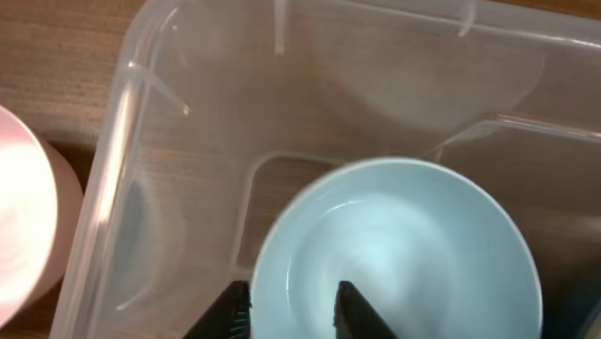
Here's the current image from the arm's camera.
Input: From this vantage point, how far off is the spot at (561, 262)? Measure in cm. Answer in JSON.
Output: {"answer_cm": 20.8}
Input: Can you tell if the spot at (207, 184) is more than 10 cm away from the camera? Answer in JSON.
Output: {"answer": true}
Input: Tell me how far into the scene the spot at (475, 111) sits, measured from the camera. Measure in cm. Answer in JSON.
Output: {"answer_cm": 22.0}
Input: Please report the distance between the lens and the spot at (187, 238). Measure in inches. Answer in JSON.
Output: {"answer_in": 8.1}
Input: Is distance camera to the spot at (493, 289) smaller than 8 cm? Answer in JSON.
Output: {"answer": false}
